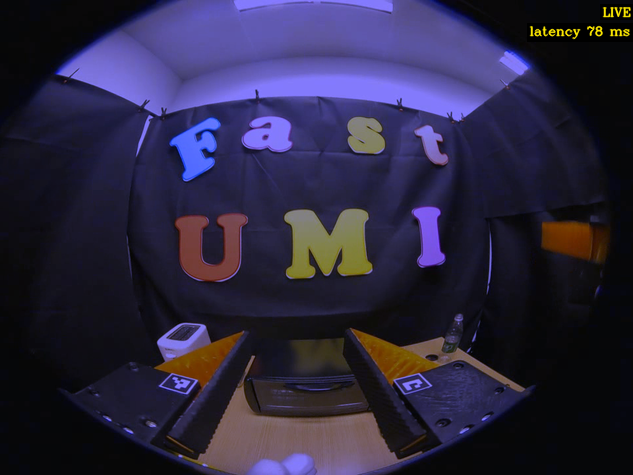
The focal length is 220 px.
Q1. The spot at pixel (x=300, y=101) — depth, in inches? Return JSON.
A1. {"result_in": 30.9}

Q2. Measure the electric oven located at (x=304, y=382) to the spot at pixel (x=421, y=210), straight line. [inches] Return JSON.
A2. {"result_in": 31.0}

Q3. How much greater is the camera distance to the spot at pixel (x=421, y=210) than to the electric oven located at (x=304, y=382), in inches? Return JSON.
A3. {"result_in": 19.0}

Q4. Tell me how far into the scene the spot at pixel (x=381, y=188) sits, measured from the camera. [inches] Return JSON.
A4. {"result_in": 31.3}

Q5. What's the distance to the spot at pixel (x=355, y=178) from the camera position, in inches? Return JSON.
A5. {"result_in": 30.9}

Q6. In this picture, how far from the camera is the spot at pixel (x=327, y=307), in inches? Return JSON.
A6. {"result_in": 28.0}

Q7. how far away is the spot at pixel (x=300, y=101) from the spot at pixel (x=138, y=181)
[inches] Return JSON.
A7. {"result_in": 32.6}

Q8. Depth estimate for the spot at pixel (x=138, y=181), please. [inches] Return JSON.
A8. {"result_in": 24.8}

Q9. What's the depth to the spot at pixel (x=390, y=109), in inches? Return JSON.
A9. {"result_in": 32.8}

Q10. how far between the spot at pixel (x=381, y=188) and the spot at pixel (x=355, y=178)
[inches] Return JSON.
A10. {"result_in": 4.6}

